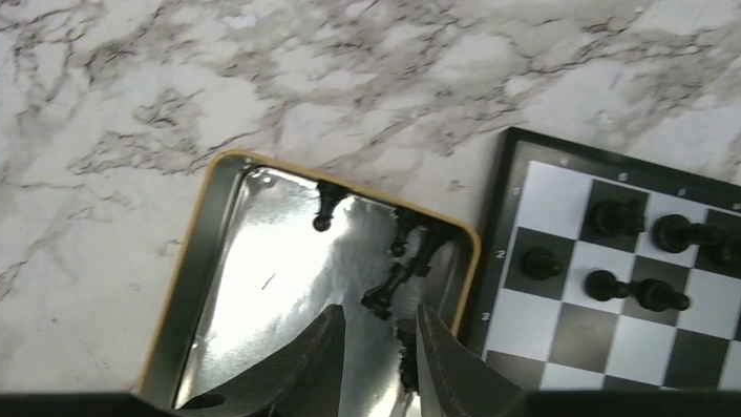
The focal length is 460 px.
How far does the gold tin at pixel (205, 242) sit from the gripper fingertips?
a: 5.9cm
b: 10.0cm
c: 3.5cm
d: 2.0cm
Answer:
b: 10.0cm
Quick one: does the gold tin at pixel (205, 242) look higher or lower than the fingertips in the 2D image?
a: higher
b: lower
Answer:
a: higher
